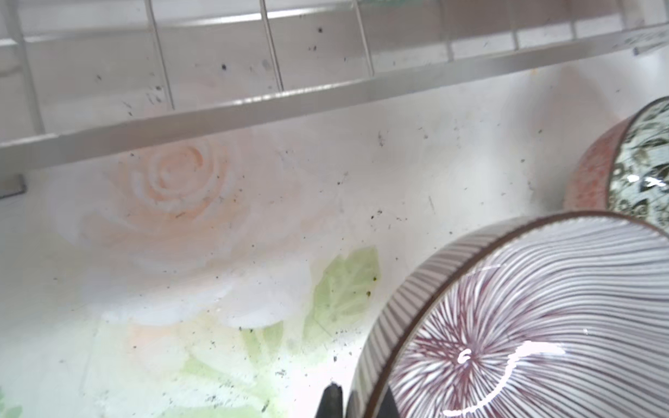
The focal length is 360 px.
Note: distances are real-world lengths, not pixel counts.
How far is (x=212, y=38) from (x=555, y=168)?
207 mm

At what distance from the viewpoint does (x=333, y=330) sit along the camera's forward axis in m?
0.181

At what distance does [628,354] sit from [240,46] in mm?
190

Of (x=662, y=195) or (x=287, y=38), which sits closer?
(x=287, y=38)

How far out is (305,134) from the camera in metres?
0.181

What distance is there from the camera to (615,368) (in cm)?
11.3

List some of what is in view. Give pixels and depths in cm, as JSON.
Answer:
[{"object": "pale floral tabletop", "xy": [18, 336], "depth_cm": 15.0}, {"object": "purple-striped round ceramic bowl", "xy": [554, 365], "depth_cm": 12.3}]

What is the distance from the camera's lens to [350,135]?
0.187 meters

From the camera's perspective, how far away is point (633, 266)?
0.095 m

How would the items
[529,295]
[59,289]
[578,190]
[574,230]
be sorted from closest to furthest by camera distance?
1. [574,230]
2. [529,295]
3. [59,289]
4. [578,190]

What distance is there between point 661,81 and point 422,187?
21.1cm

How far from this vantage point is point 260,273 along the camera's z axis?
0.570ft

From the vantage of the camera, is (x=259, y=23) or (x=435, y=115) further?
(x=435, y=115)

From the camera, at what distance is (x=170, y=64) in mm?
167

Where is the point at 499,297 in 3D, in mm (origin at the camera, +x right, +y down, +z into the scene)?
(55, 27, 118)

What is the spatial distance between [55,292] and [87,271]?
0.013 meters

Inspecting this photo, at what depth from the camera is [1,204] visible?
151 millimetres

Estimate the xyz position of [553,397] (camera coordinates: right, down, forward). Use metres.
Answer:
(0.076, 0.061, 0.123)
